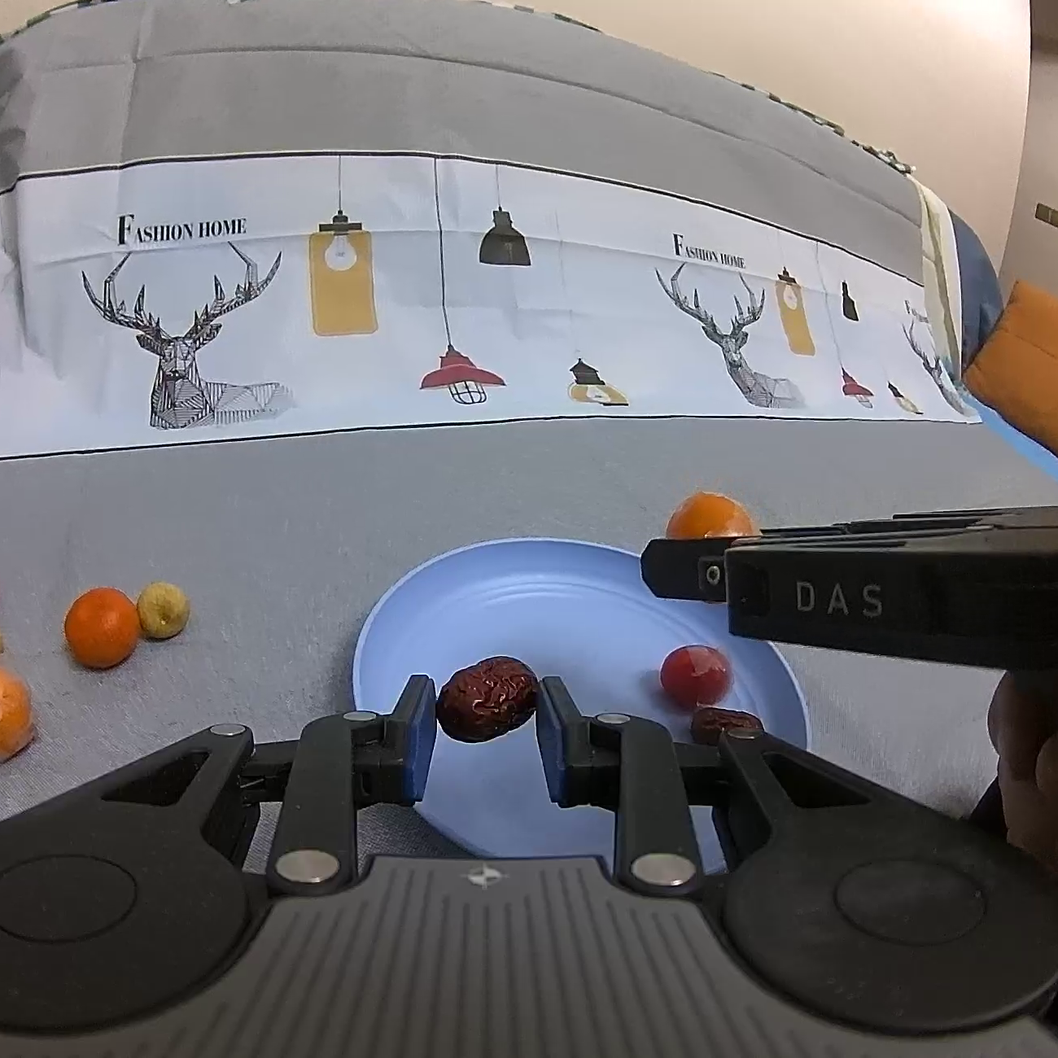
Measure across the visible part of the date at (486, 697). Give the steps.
Actual size ≈ 1.9 cm
Edges: (472, 664), (502, 735)
Size in pixels = √((502 - 472)² + (735 - 664)²) = 77 px
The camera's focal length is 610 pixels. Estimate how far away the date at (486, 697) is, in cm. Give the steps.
Depth = focal length · actual size / size in pixels = 610 · 1.9 / 77 = 15.1 cm
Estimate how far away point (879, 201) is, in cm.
80.5
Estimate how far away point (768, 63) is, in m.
0.719
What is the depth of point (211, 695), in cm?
23.6
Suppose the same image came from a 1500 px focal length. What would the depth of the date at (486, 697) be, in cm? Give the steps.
Depth = focal length · actual size / size in pixels = 1500 · 1.9 / 77 = 37.0 cm
